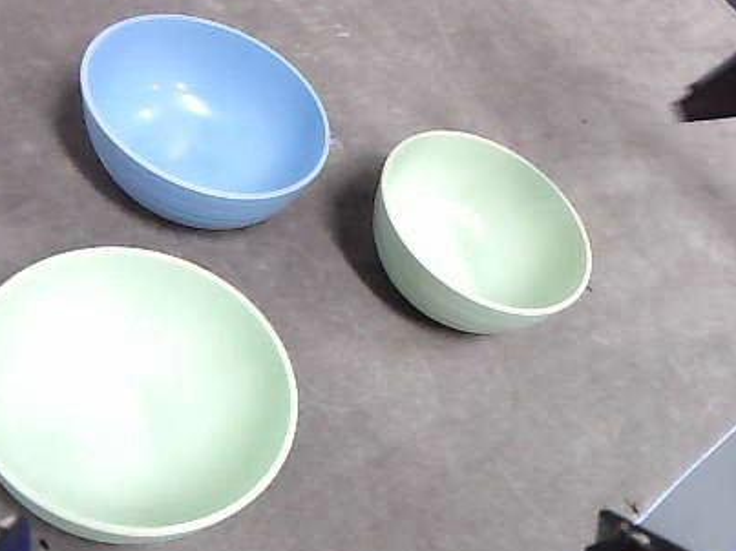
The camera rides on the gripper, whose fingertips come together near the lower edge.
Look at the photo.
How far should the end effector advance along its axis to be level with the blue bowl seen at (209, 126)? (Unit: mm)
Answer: 407 millimetres
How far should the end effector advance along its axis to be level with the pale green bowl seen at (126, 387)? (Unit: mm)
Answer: 247 millimetres
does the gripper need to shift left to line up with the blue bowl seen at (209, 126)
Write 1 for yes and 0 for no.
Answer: 1
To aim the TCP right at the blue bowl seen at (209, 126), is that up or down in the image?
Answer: up
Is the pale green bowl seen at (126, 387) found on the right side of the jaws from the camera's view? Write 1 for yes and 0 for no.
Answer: 0
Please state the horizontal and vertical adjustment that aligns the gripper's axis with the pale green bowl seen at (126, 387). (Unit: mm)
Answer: left by 87 millimetres, down by 70 millimetres
